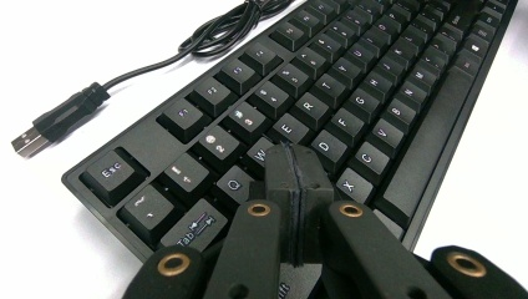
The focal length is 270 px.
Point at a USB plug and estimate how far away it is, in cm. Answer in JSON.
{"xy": [55, 122], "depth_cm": 12.4}
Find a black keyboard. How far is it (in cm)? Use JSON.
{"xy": [353, 84], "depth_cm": 15.2}
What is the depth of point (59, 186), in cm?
11.9
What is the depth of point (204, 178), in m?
0.109
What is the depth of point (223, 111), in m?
0.131
